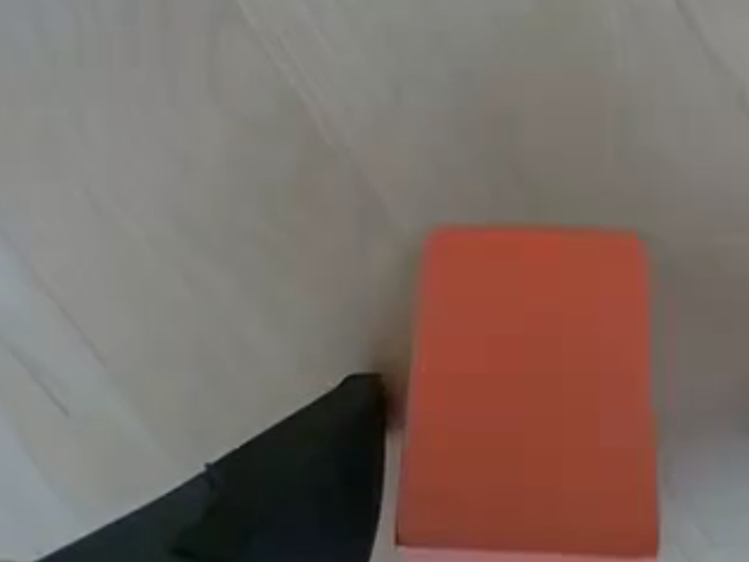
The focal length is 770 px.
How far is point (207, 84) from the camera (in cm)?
9.8
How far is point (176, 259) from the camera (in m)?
0.103
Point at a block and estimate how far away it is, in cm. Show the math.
Location: (529, 501)
Endpoints: (408, 417), (653, 417)
Size in the image = 653 - 408 = 245 px
Actual size: about 2.8 cm
Depth = focal length * actual size / size in the image = 770 * 2.8 / 245 = 8.8 cm
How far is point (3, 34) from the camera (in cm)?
9.7
